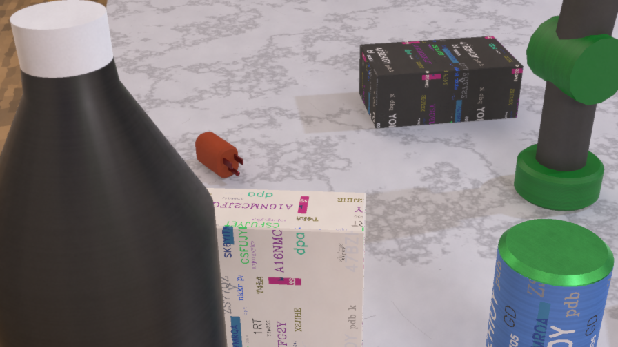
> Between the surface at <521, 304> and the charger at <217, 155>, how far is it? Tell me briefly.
Just about 38.9 centimetres.
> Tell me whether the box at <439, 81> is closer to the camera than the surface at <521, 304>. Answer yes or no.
no
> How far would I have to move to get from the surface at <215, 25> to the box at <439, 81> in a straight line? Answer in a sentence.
It comes to 45.5 centimetres.
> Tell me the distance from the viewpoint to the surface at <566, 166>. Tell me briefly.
Approximately 70.9 centimetres.
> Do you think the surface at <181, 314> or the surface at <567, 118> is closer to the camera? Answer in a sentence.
The surface at <181, 314> is closer.
